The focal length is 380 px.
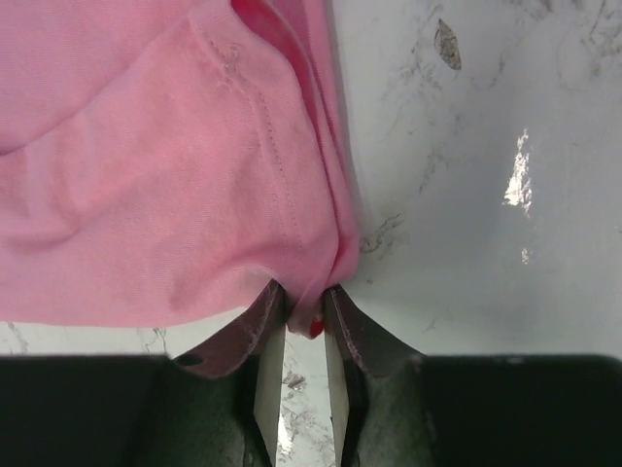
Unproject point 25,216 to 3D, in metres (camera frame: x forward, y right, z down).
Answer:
(0.185, -0.139, -0.009)

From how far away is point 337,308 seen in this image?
0.108 m

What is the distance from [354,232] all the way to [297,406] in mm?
103

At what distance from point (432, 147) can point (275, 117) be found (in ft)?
0.170

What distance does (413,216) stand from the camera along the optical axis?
0.423 ft

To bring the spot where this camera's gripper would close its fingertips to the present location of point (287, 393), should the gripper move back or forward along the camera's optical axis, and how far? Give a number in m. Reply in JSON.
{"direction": "forward", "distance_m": 0.038}

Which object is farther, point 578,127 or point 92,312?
point 92,312

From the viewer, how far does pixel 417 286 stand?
139 millimetres

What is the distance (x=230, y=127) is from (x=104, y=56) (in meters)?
0.060

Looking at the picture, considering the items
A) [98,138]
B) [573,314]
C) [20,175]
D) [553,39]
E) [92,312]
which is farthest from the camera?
[92,312]

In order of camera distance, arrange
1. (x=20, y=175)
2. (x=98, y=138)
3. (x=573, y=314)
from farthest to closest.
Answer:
(x=20, y=175) → (x=98, y=138) → (x=573, y=314)

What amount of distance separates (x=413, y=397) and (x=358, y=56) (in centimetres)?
10.8

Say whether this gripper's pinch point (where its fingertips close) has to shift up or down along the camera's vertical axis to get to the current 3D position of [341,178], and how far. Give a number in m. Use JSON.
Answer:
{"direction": "up", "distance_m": 0.040}

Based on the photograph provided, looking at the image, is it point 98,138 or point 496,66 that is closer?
point 496,66

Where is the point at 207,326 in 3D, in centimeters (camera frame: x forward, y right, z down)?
(18.8, -5.0, 4.5)

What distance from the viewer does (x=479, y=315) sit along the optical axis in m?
0.134

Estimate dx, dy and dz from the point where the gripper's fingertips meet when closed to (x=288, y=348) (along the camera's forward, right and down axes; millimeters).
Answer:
(25, -8, 32)

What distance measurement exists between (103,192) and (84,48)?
5.7cm

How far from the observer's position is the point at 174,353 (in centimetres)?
20.8

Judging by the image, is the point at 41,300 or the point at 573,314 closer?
the point at 573,314

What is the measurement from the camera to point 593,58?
9.6 centimetres

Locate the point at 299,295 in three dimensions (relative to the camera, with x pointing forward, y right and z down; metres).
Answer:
(0.143, -0.004, 0.023)

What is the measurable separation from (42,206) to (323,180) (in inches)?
5.56

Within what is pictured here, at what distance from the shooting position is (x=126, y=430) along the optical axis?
3.0 centimetres

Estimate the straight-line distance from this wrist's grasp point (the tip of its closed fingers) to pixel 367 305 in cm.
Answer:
2.6

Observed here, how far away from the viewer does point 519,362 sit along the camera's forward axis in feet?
0.110

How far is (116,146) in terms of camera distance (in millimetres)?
153
